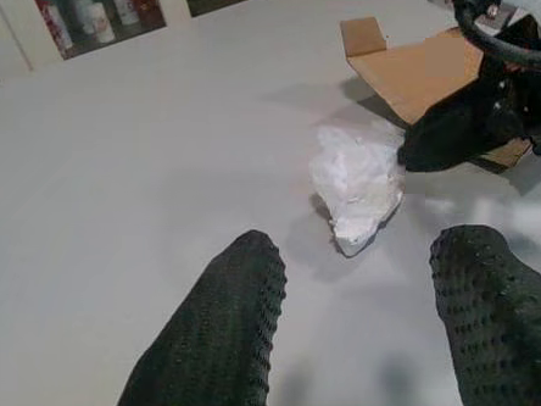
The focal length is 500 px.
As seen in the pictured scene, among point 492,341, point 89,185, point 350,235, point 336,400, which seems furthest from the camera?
point 89,185

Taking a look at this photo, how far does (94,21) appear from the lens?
1.05 metres

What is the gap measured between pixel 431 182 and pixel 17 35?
0.91m

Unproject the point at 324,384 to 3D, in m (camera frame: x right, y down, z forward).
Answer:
(0.023, 0.078, 0.209)

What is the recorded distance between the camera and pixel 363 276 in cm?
25.4

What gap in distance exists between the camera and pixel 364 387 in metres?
0.20

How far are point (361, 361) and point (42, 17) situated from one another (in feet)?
3.20

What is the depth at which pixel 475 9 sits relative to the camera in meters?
0.18

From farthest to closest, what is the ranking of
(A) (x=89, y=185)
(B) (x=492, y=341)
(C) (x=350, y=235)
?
(A) (x=89, y=185), (C) (x=350, y=235), (B) (x=492, y=341)

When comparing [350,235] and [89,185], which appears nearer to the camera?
[350,235]

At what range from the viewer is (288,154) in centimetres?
36.1

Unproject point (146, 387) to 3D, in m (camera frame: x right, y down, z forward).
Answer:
(-0.015, 0.023, 0.063)

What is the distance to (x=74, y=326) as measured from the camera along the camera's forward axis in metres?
0.27

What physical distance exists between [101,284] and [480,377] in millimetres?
250

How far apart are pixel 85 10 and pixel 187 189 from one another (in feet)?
2.81

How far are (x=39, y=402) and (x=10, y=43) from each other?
90.1 cm

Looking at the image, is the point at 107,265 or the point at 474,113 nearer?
the point at 474,113

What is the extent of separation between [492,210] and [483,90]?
0.08 meters

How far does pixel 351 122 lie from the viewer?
38.2cm

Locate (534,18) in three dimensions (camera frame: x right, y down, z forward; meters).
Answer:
(0.117, -0.082, 0.210)

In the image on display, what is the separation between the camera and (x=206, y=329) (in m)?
0.07

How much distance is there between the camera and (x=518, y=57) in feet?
0.51

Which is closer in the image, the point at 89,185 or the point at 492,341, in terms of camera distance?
the point at 492,341
